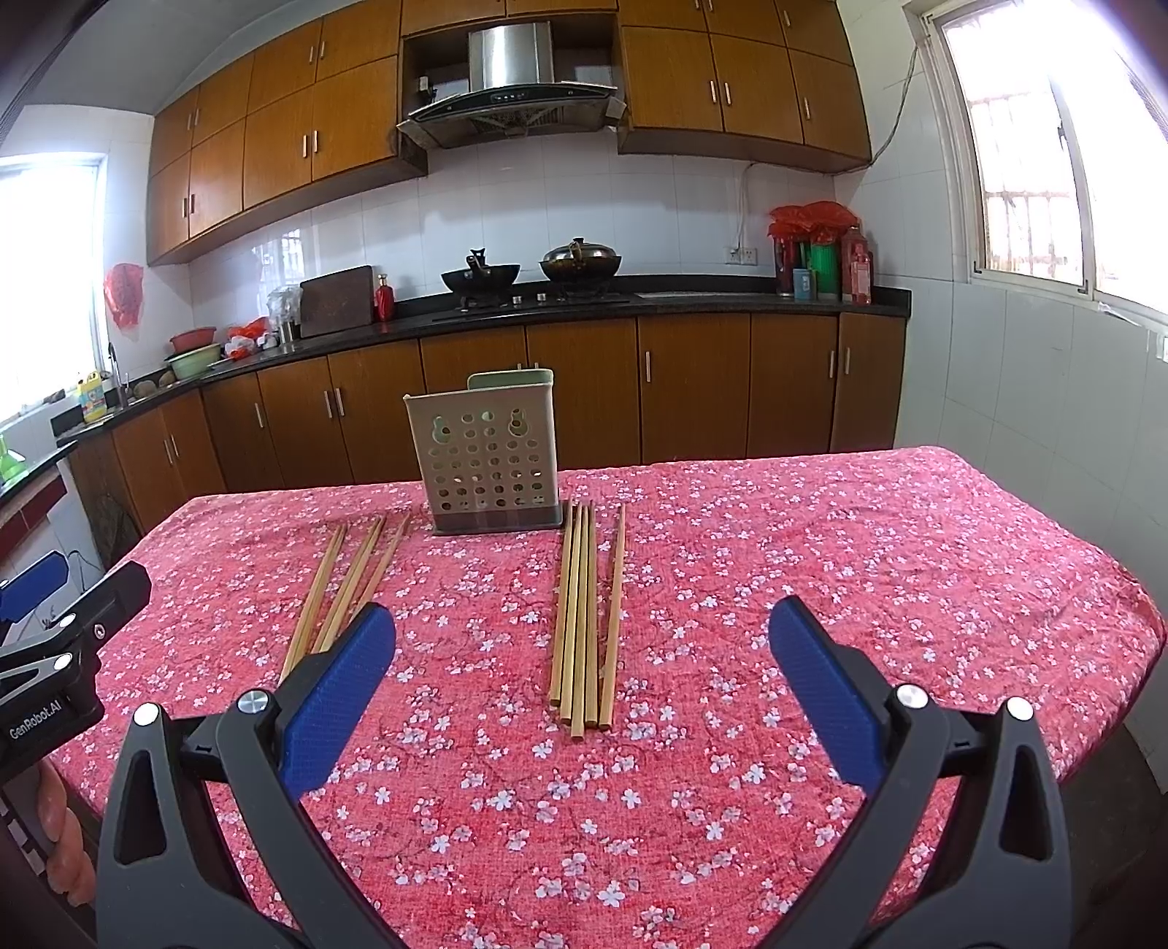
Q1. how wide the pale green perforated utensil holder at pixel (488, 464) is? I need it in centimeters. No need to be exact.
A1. About 12 cm, judging by the image.

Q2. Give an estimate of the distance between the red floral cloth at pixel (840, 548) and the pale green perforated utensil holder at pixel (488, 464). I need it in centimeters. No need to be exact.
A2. Looks like 31 cm.

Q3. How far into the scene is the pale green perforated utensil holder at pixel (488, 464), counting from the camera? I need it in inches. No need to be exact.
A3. Close to 15 in.

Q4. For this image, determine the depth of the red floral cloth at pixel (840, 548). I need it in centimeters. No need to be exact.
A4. It's about 34 cm away.

